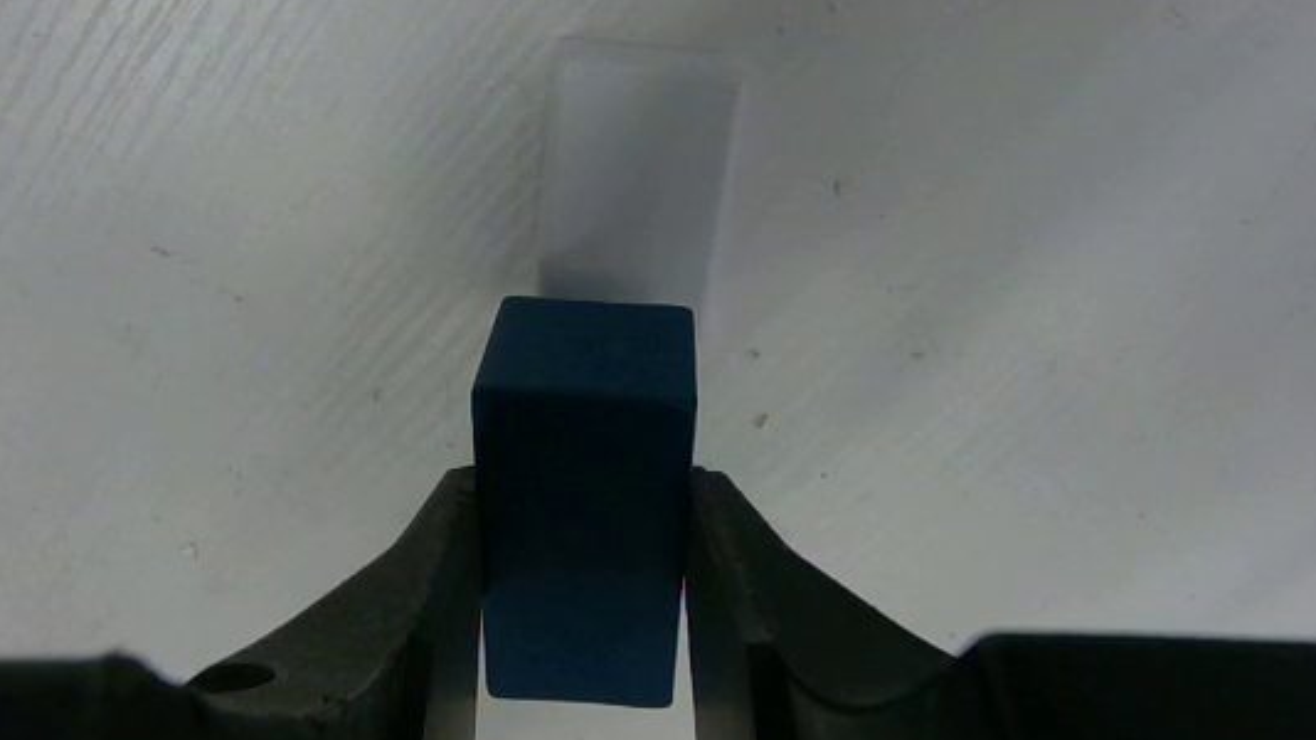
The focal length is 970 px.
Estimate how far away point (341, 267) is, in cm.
17.4
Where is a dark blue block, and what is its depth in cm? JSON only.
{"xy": [587, 393], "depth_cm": 12.6}
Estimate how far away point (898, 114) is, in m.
0.166
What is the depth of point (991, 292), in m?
0.182
